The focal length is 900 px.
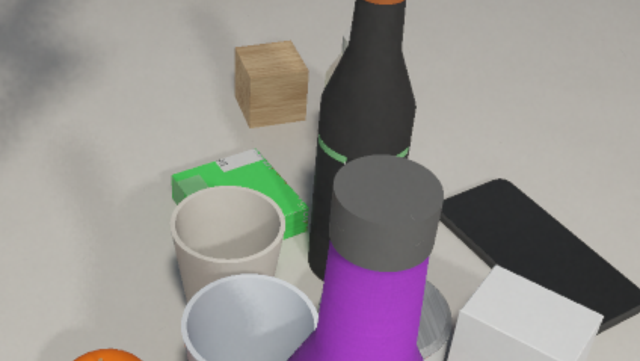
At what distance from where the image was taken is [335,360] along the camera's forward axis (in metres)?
0.273

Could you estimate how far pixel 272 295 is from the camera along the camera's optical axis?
519 mm

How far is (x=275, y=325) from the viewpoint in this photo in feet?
1.735

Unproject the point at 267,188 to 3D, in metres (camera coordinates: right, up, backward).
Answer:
(-0.039, -0.006, -0.673)

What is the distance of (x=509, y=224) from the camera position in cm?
68.5

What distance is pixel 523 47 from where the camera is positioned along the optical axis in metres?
0.905

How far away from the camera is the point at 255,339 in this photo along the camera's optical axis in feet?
1.766

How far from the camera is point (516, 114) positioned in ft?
2.672

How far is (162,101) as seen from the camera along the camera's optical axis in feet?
2.606

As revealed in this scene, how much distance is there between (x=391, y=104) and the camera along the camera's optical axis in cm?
54.3
